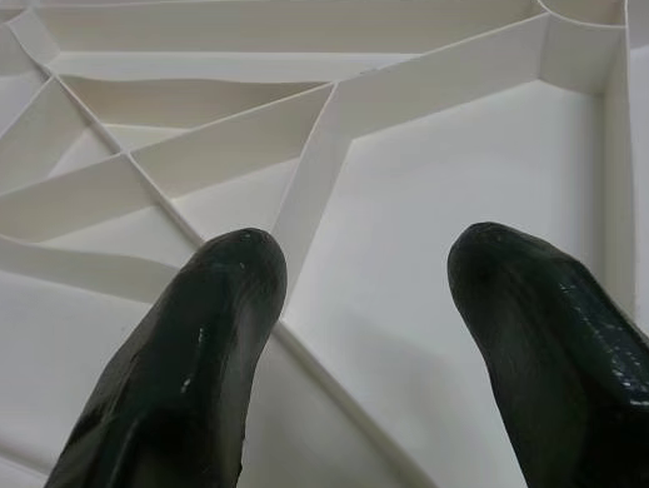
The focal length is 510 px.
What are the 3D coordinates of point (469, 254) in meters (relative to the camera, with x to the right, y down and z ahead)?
(0.026, 0.002, 0.093)

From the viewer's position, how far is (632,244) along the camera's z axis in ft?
0.44

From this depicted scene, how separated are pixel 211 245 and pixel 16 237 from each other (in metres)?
0.17

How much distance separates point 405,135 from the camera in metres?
0.21

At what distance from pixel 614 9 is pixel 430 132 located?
0.09 metres

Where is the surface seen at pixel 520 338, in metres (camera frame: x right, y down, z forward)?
(0.028, 0.014, 0.074)

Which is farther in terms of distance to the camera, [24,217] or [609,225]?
[24,217]

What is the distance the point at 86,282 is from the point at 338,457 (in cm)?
12.0

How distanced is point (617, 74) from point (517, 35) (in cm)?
3.9

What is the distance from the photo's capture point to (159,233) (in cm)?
20.6

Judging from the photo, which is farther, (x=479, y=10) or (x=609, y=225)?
(x=479, y=10)

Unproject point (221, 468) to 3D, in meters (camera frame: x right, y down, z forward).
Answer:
(-0.013, 0.029, 0.067)

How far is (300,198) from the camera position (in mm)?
179

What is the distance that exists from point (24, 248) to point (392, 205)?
144 millimetres

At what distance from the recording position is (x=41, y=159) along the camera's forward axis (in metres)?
0.25

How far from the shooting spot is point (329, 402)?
0.14 metres

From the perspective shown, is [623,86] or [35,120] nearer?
[623,86]

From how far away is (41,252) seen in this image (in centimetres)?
19.8

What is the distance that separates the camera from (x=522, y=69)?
20.7 centimetres

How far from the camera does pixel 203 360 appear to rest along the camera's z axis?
6.2 cm
